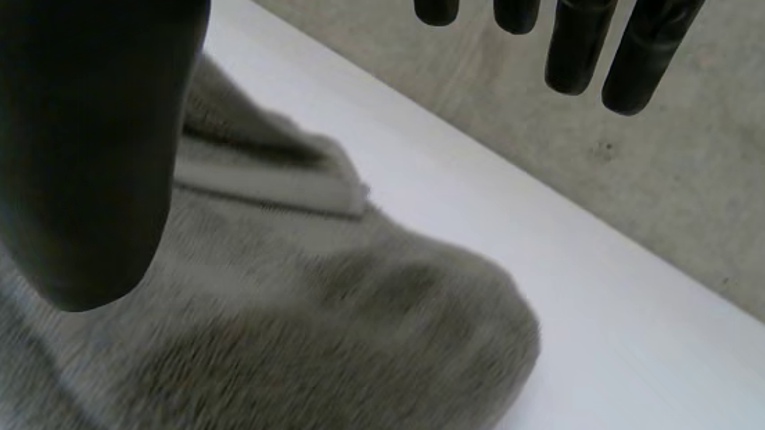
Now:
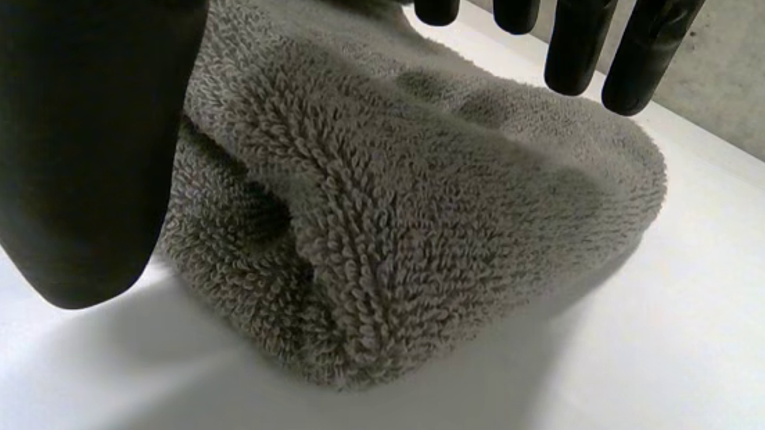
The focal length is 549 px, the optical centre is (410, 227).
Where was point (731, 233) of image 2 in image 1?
[628, 349]
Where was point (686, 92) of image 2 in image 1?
[604, 197]
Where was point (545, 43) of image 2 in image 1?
[478, 143]
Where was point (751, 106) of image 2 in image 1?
[661, 214]
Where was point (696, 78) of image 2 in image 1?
[612, 185]
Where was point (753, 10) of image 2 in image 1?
[660, 130]
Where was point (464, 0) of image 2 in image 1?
[405, 97]
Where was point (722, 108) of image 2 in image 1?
[636, 215]
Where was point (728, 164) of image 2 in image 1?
[637, 271]
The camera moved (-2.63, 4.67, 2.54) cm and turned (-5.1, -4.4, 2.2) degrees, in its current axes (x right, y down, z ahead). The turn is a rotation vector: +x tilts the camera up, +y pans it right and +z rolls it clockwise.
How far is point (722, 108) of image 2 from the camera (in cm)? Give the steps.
In image 1: (636, 215)
Lens distortion: small
Without the rotation = (636, 215) rotated by (5.1, 4.4, -2.2) degrees = (687, 155)
Parallax in y = 155 − 108 = 47 px
Pixels from centre = 155 − 227 = -72 px
Depth = (focal length × move down − pixels from centre × move ahead) ÷ parallax = (549 × 4.67 − (-72) × 2.54) ÷ 47 = (2563.83 − (-182.88)) ÷ 47 = 2746.71 ÷ 47 = 58.4 cm
